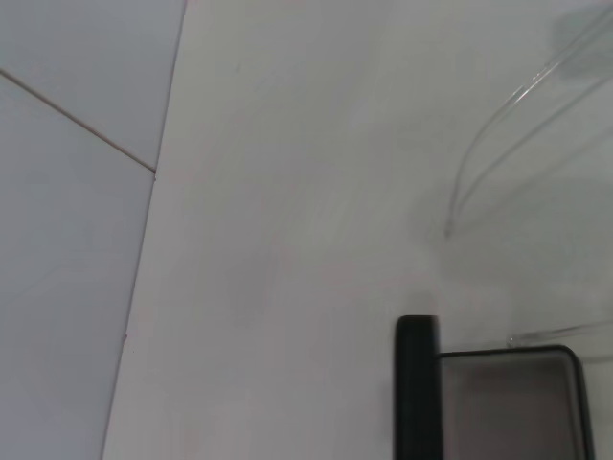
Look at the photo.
(1) Report the depth value at pixel x=323, y=186.
[a] 39.0 cm
[b] 21.9 cm
Solution: [a] 39.0 cm
(2) Which one is closer up, pixel x=547, y=120 or pixel x=285, y=133?
[a] pixel x=285, y=133
[b] pixel x=547, y=120
Solution: [b] pixel x=547, y=120
(3) For this image, determine the depth of pixel x=176, y=363.
[a] 70.7 cm
[b] 221.9 cm
[c] 39.9 cm
[d] 125.3 cm
Solution: [c] 39.9 cm
(4) Please tell me the depth of pixel x=461, y=265 as seen from the camera.
[a] 7.6 cm
[b] 12.2 cm
[c] 19.5 cm
[d] 31.2 cm
Solution: [d] 31.2 cm
(5) Pixel x=189, y=263: less than 60 cm from camera?
[a] Yes
[b] No
Solution: [a] Yes
(6) How far do you reckon pixel x=547, y=120 is from pixel x=26, y=199?
[a] 50.8 cm
[b] 19.6 cm
[c] 31.5 cm
[d] 81.7 cm
Solution: [c] 31.5 cm
(7) I want to know how far pixel x=26, y=199 is from the camera.
[a] 22.1 cm
[b] 37.4 cm
[c] 106.7 cm
[d] 63.2 cm
Solution: [b] 37.4 cm
